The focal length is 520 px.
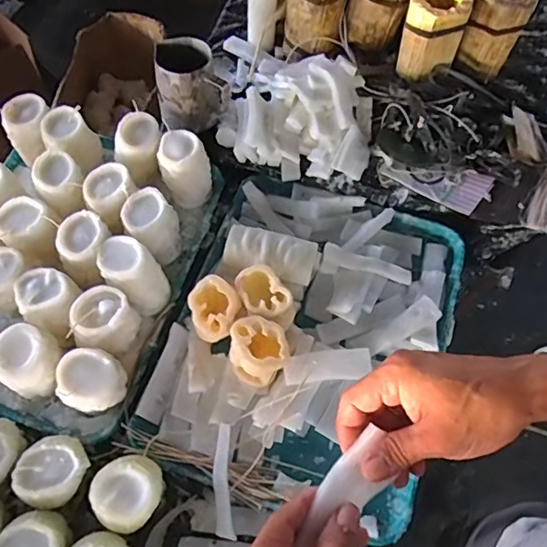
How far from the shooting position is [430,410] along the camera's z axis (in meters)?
0.342

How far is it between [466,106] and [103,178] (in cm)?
52.7

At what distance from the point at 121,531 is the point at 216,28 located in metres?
0.803

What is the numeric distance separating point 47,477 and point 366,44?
0.772 m

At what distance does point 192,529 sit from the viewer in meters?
0.580

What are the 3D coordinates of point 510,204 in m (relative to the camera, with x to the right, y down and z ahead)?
(0.334, -0.097, 0.734)

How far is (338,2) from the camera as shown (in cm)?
79.6

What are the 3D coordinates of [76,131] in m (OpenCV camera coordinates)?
(-0.281, -0.202, 0.743)

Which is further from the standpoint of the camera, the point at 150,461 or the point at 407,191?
the point at 407,191

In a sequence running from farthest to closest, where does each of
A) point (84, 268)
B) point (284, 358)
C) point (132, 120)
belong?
point (132, 120) > point (84, 268) > point (284, 358)

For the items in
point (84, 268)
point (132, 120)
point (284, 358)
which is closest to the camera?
point (284, 358)

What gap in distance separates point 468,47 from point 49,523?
2.804ft

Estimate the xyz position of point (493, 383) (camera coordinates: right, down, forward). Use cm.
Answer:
(14.2, 7.1, 33.6)

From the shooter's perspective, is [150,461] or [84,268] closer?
[150,461]

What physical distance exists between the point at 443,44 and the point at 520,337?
0.923m

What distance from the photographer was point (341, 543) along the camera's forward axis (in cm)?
34.0

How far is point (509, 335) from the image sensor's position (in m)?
1.403

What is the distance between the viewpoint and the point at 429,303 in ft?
2.242

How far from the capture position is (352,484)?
1.193 feet

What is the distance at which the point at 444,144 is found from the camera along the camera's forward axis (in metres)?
0.744

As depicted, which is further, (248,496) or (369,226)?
(369,226)

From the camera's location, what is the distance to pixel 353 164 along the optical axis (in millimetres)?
739

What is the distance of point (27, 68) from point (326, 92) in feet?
3.865
